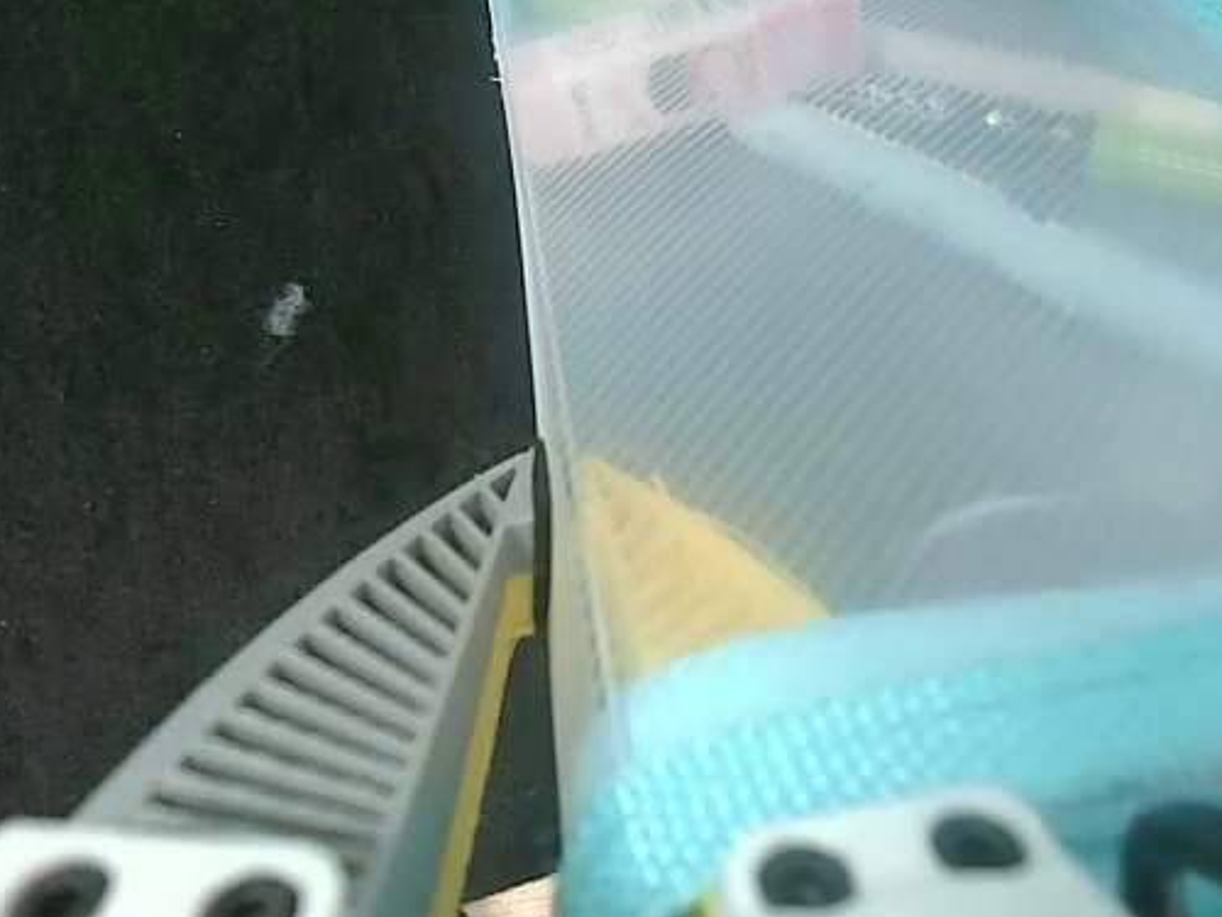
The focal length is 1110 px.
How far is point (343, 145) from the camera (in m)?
0.232
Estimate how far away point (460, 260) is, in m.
0.237
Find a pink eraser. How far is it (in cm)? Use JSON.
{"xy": [729, 50], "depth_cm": 21.8}
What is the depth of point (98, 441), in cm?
23.8
